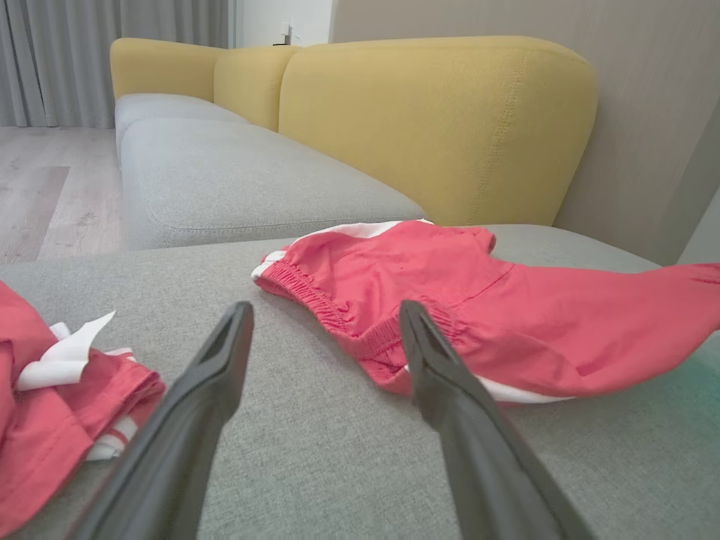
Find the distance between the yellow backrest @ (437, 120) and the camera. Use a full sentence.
The distance from the camera to the yellow backrest @ (437, 120) comes out to 81.0cm.
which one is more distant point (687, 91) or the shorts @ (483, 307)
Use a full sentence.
In terms of distance to the camera, between point (687, 91) and the shorts @ (483, 307) the larger belongs to point (687, 91).
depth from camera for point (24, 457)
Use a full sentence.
From the lens, point (24, 457) is about 12.5cm away.
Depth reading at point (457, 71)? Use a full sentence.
The camera is separated from point (457, 71) by 77.0cm.
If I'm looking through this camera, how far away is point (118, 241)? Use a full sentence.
The distance from the camera to point (118, 241) is 112.7cm.
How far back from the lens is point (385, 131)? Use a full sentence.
The distance from the camera to point (385, 131) is 95.7cm.
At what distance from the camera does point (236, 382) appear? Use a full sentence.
The camera sees point (236, 382) at a depth of 8.0cm.
